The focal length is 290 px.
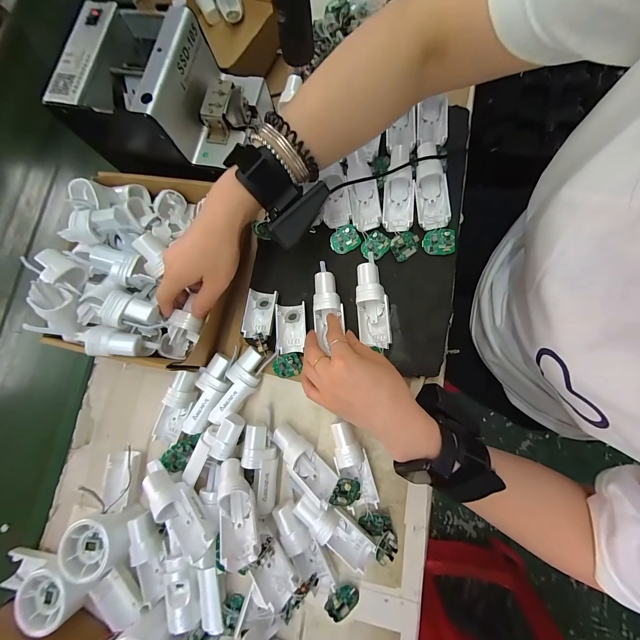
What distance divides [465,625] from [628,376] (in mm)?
1011

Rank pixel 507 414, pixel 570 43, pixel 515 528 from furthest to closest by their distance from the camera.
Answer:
pixel 507 414 → pixel 515 528 → pixel 570 43

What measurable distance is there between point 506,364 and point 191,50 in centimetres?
50.4

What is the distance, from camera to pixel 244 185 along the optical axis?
248mm

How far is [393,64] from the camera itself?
0.772ft

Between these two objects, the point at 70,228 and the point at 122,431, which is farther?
the point at 122,431

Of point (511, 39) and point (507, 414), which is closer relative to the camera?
point (511, 39)

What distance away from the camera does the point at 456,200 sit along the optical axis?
1.140ft

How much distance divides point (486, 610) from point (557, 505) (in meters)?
0.915

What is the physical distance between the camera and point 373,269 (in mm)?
316

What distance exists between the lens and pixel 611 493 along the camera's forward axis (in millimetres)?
229

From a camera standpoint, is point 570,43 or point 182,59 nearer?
point 570,43

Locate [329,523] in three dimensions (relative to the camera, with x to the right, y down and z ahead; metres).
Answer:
(0.009, 0.203, 0.291)

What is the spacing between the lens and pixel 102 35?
296mm

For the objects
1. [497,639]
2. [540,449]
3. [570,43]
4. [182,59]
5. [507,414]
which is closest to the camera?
[570,43]

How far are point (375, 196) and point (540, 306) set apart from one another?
0.208 m

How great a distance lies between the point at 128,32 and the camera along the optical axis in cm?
31.9

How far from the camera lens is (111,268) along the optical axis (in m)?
0.307

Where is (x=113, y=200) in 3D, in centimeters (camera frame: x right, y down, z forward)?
(-24.6, -14.3, 34.8)

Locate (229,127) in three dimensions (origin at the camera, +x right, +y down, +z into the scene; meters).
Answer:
(-0.101, -0.215, 0.327)

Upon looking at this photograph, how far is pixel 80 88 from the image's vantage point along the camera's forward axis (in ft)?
0.945

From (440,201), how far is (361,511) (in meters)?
0.357

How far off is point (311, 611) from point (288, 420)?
0.642 ft
